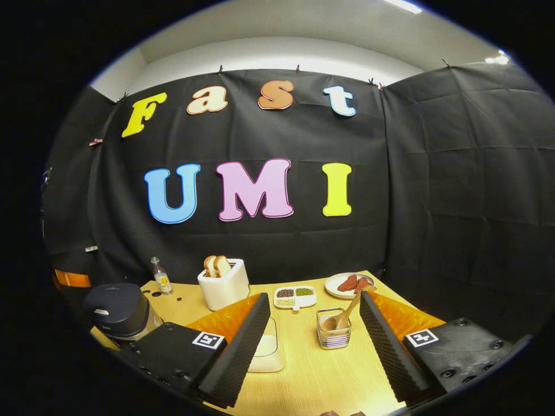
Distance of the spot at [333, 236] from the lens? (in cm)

Around 96 cm.

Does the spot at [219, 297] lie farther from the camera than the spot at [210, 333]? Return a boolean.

True

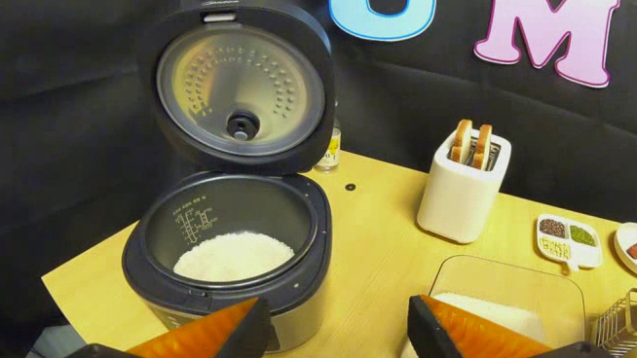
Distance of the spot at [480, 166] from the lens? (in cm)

Around 46 cm.

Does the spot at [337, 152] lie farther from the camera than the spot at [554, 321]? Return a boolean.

True

